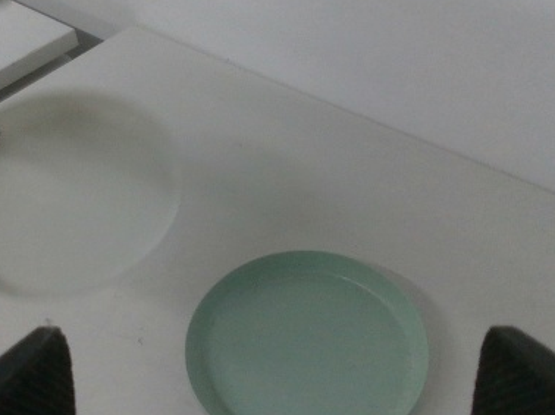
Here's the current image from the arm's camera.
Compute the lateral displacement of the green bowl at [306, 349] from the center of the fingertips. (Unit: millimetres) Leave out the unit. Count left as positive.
-45

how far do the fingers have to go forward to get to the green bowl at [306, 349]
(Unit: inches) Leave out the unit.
14.0

